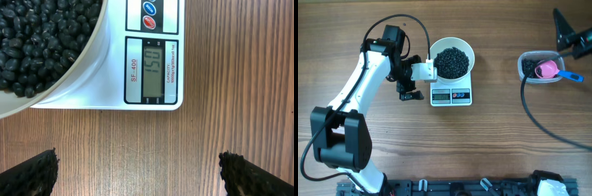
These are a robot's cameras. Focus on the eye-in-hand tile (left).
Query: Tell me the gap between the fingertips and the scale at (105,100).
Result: 9.3 centimetres.
